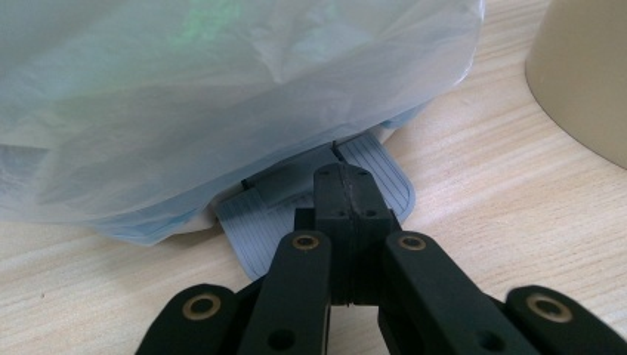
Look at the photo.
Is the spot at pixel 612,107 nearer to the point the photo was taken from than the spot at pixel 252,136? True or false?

false

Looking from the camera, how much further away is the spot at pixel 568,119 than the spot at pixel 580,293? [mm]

around 41 millimetres

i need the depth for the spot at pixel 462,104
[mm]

around 168 millimetres

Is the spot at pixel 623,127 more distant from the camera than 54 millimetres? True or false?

true

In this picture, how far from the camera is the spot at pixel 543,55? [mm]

around 157 millimetres

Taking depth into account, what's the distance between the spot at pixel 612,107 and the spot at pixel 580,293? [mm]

around 77 millimetres

